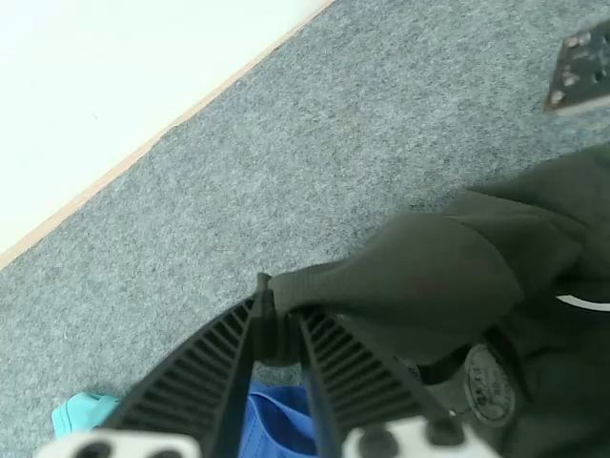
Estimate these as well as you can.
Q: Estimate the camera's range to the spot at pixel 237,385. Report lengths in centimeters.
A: 9.7 cm.
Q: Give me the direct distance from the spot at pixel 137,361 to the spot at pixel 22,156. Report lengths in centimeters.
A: 22.0 cm.
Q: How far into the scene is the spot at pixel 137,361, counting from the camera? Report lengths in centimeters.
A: 35.2 cm.
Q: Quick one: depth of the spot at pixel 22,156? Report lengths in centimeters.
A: 39.9 cm.
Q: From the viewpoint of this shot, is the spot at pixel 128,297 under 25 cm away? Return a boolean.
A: False
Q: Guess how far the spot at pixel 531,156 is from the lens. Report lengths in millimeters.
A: 265 mm.
